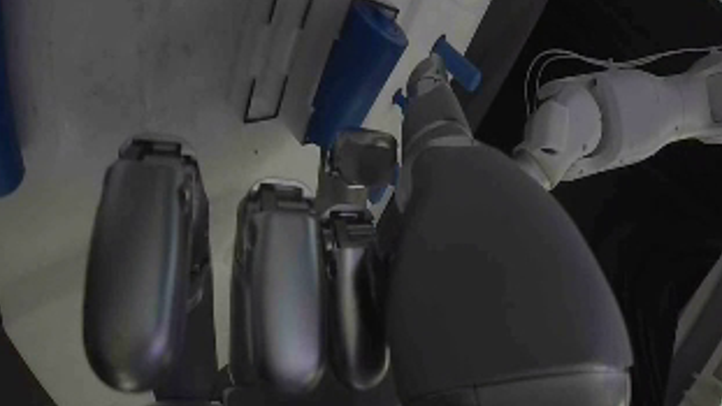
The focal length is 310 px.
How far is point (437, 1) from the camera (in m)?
0.211
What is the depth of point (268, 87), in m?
0.128
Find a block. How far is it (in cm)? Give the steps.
Position in the image: (354, 68)
Endpoints: (326, 66), (381, 89)
Apparent size = √((381 - 326)² + (89 - 66)²) = 60 px
Actual size ≈ 2.8 cm
Depth = focal length × actual size / apparent size = 310 × 2.8 / 60 = 14.5 cm
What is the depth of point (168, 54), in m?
0.092
